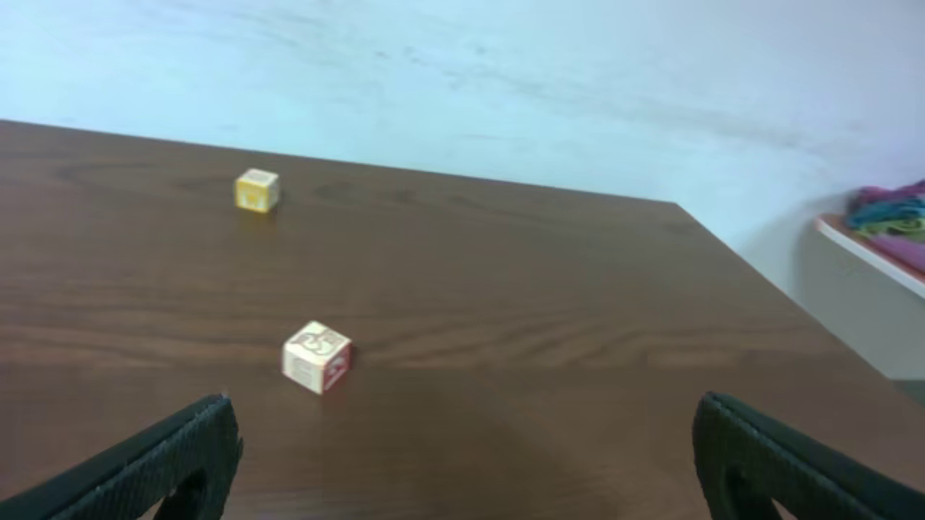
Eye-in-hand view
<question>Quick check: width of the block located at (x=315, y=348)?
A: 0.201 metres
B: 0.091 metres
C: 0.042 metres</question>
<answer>C</answer>
